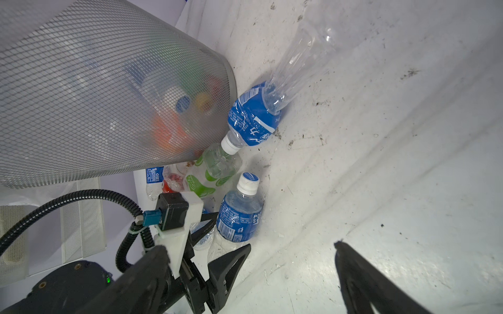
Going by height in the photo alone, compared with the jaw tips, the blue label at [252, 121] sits higher.
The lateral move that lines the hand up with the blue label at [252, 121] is 0.008 m right.
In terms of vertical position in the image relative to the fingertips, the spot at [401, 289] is further down.
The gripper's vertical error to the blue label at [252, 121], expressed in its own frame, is 0.017 m up.
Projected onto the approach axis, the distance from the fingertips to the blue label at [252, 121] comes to 0.161 m.
